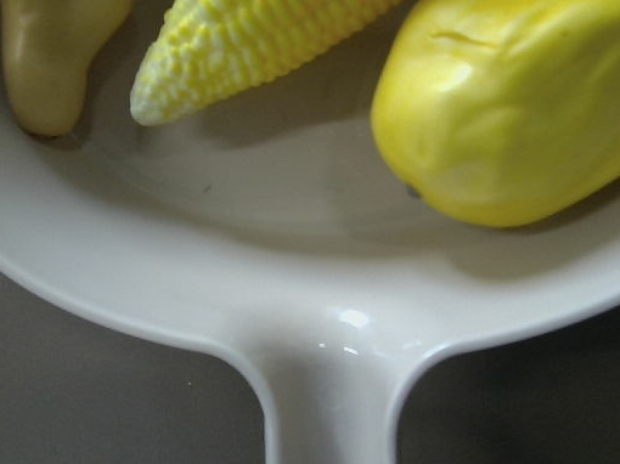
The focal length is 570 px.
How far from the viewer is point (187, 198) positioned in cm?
17.8

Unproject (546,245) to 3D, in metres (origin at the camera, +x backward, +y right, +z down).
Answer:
(-0.155, 0.063, 0.004)

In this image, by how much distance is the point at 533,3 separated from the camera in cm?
11.8

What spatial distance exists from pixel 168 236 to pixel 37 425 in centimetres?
9.7

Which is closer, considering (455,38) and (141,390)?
(455,38)

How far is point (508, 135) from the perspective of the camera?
122mm

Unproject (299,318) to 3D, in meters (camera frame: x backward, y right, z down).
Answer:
(-0.151, -0.003, 0.023)

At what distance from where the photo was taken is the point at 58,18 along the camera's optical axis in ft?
0.512

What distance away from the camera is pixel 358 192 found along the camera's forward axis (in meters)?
0.176

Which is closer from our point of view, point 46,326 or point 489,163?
point 489,163

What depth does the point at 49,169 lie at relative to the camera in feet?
0.546

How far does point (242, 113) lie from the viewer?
174 millimetres

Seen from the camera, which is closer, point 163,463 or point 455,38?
point 455,38

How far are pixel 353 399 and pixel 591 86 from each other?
8.7 cm

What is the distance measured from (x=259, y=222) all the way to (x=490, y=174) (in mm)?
76

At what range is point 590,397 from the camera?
18.4cm

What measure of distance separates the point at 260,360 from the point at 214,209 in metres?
0.058

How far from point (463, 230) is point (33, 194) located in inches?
4.88

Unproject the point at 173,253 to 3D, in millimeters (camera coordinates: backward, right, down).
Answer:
(-164, -40, 6)

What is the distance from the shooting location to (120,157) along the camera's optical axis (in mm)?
178

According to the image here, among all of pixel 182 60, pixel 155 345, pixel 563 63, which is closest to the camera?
pixel 563 63

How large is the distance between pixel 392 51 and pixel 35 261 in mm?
104

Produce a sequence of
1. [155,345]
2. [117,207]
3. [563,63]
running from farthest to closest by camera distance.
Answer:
[155,345]
[117,207]
[563,63]
